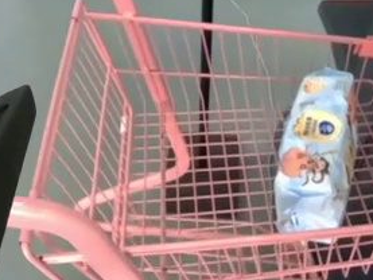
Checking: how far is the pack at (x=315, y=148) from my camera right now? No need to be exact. ~0.5 m
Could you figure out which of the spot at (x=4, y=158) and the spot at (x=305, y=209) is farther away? the spot at (x=305, y=209)
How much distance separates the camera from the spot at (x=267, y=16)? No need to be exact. ~1.9 m
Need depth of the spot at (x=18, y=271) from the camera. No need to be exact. ~1.1 m
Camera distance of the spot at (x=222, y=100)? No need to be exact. ~1.5 m
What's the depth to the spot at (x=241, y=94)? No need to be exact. ~1.5 m
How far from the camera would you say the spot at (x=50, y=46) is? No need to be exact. ~1.7 m
